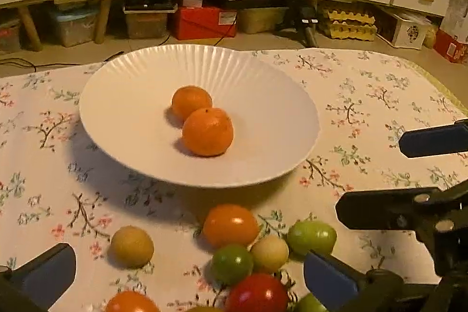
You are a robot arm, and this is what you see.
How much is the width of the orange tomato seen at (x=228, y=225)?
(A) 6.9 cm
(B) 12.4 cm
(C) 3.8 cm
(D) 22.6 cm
(C)
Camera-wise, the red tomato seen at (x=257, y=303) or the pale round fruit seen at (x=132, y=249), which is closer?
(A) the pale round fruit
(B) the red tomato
(B)
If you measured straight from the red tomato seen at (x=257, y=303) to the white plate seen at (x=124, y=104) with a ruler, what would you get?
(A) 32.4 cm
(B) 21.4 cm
(B)
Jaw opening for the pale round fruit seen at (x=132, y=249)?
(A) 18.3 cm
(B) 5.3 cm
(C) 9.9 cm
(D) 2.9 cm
(D)
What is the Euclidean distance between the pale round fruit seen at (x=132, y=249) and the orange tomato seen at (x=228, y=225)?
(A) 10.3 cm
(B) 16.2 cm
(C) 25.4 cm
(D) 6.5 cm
(D)
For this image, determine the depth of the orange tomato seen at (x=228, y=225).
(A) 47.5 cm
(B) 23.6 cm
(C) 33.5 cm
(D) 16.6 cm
(B)
